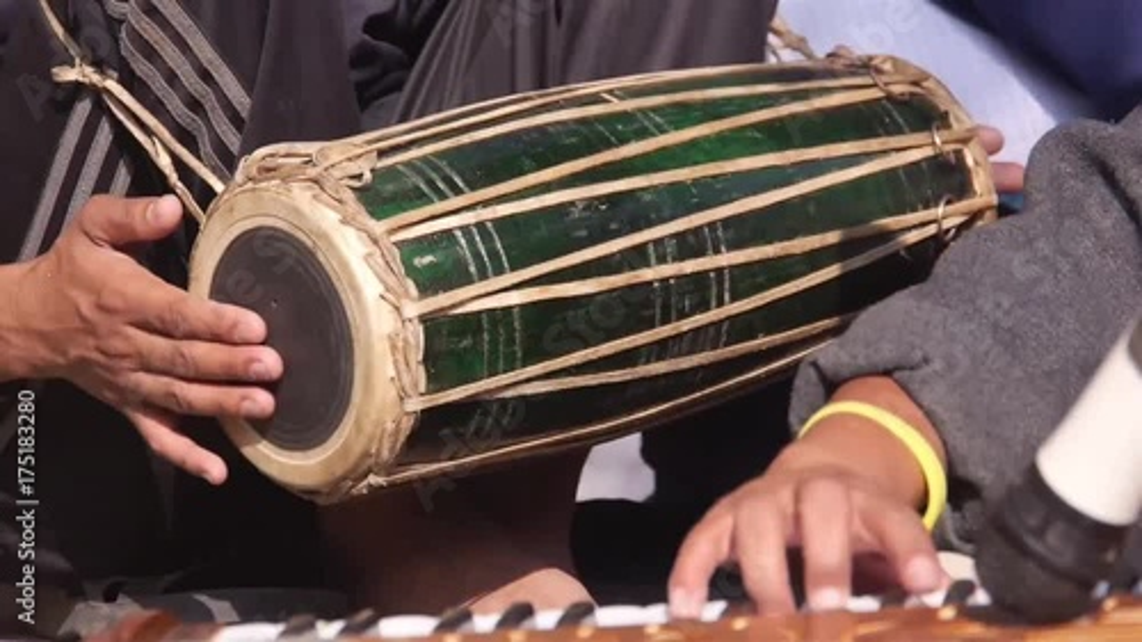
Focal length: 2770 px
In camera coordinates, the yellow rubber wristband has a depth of 1.5 m.
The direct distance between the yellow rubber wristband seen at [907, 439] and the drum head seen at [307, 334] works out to 0.3 m.
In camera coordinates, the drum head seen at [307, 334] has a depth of 1.5 m.
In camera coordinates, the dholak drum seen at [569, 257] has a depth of 1.6 m.
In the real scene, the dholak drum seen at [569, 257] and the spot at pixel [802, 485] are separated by 0.2 m, point to point.
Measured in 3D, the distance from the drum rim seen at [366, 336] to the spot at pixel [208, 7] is 0.3 m.
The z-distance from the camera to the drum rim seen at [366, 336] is 1.5 m.
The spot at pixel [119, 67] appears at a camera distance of 1.7 m.
